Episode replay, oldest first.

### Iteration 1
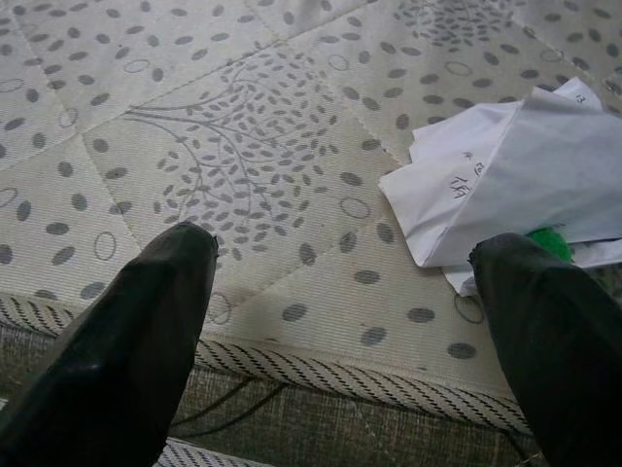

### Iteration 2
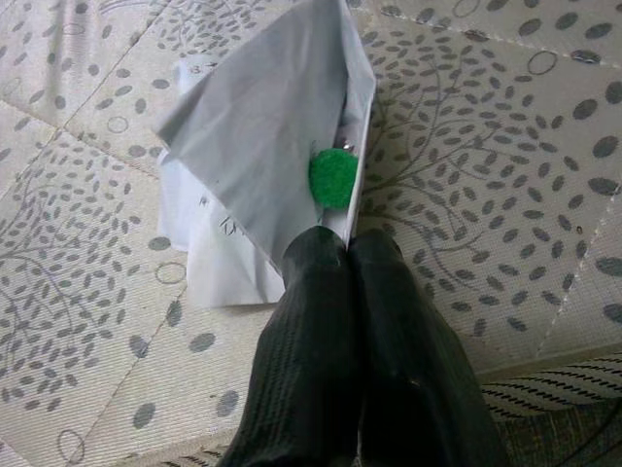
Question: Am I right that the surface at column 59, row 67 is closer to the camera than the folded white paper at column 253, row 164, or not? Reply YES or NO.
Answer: NO

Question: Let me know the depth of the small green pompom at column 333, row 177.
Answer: Somewhere near 0.127 meters.

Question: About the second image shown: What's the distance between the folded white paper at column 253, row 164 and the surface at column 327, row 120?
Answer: Around 0.033 meters, point to point.

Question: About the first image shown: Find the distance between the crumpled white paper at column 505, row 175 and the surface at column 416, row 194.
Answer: That's roughly 0.031 meters.

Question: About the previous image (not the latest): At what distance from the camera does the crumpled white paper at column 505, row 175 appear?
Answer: It's roughly 0.115 meters from the lens.

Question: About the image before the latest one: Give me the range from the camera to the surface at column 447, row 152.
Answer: Approximately 0.142 meters.

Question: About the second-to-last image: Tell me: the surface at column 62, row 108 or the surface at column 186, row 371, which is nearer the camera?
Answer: That's the surface at column 186, row 371.

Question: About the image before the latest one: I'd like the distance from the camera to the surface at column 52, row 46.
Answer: 0.194 meters.

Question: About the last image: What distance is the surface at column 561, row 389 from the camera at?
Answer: I'd say 0.101 meters.

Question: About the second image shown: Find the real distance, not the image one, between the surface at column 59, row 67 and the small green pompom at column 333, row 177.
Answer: roughly 0.162 meters

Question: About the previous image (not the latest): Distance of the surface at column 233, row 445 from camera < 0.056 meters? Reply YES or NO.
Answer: NO

